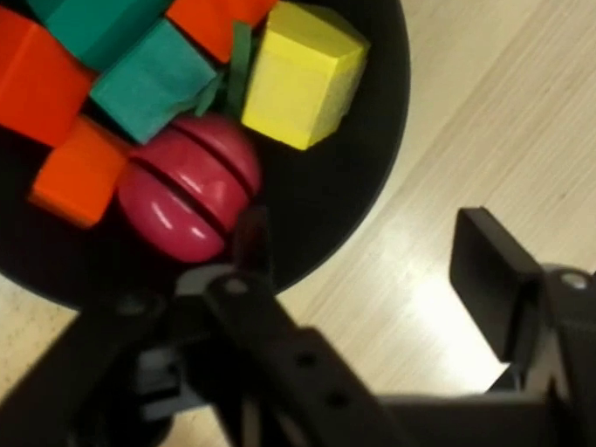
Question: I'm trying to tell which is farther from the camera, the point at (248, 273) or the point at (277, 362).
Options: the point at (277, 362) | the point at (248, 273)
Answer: the point at (248, 273)

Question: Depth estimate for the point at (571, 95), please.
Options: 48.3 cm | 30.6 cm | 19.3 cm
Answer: 30.6 cm

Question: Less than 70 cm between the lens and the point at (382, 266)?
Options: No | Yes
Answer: Yes

